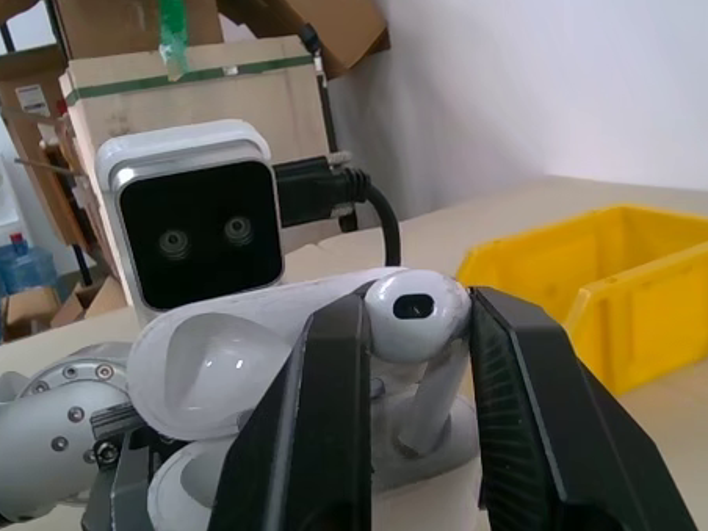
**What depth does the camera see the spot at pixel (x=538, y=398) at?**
6.6 centimeters.

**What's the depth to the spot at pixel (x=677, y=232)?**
43.8 centimeters.

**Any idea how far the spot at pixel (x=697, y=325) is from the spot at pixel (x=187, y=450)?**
34.8 centimeters.

